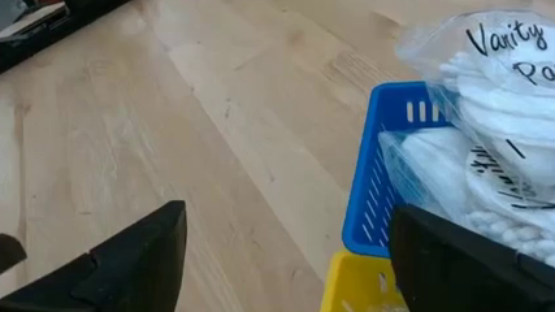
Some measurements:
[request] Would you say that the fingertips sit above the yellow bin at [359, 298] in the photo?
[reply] Yes
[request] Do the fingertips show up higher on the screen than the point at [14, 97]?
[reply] No
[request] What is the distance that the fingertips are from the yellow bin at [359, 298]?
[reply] Roughly 0.094m
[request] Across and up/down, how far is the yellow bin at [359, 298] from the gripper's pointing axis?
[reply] 0.039m to the right, then 0.069m down
